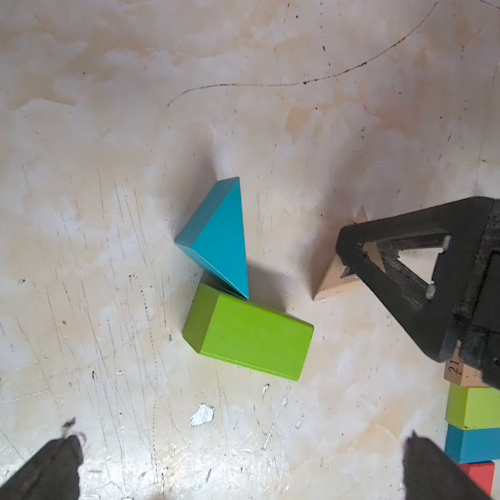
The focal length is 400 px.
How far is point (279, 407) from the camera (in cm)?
24.3
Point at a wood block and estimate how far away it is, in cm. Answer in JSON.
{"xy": [235, 332], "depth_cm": 19.5}
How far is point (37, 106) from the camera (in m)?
0.181
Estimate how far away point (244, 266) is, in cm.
19.6
